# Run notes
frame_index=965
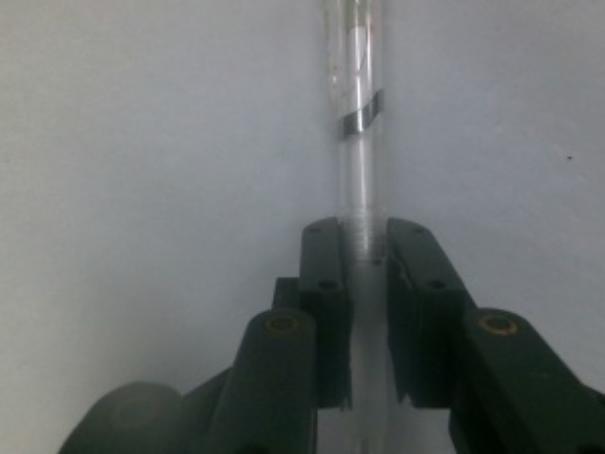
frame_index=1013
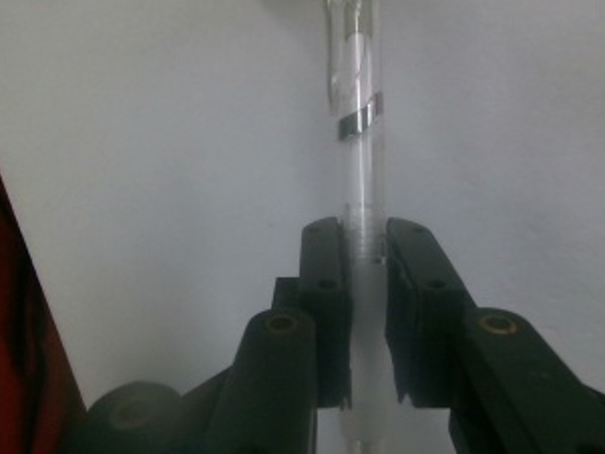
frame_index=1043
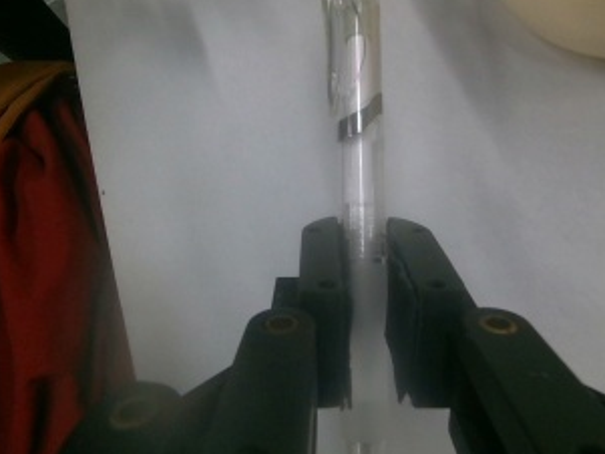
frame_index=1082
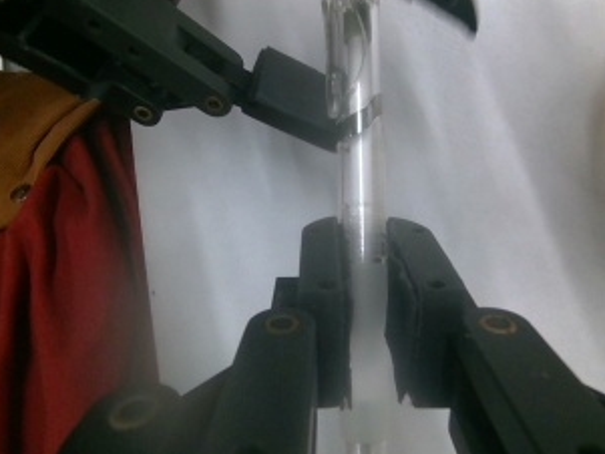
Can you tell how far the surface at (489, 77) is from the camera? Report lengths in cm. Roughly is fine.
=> About 15 cm
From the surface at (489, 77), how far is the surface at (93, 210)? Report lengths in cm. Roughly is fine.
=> About 24 cm
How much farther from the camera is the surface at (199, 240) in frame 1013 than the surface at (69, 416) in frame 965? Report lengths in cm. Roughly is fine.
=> 6 cm
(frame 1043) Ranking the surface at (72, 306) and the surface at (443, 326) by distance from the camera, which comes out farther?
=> The surface at (72, 306)
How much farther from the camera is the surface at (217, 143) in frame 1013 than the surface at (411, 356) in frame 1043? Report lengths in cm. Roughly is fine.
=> 12 cm
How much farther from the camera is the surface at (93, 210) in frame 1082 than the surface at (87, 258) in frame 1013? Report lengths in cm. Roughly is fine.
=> 8 cm
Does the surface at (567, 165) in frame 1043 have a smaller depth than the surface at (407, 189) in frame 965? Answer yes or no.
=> No
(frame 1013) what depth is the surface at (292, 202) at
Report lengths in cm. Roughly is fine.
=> About 18 cm
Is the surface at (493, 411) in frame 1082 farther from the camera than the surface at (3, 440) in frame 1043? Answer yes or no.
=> No
